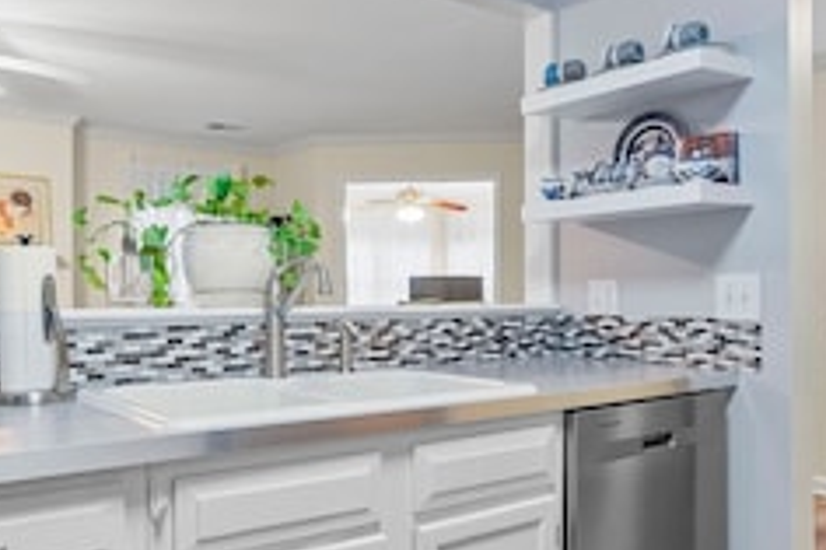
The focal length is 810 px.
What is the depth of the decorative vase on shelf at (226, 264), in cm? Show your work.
Edge pixels: (178, 264), (275, 264)
Physical size ≈ 22.5 cm
Size in pixels = 275 - 178 = 97 px
Depth = focal length * physical size / size in pixels = 810 * 22.5 / 97 = 187.9 cm
